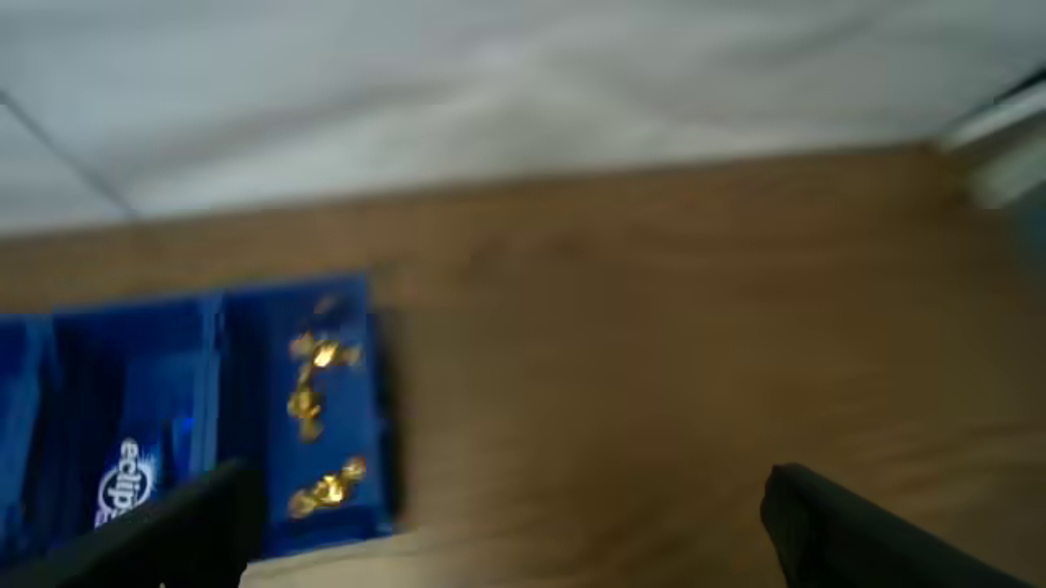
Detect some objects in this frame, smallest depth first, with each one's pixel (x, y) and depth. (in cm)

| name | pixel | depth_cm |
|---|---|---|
| blue plastic tray | [75, 383] | 33.3 |
| blue eclipse gum pack | [133, 476] | 33.7 |
| gold wrapped candy | [332, 489] | 36.4 |

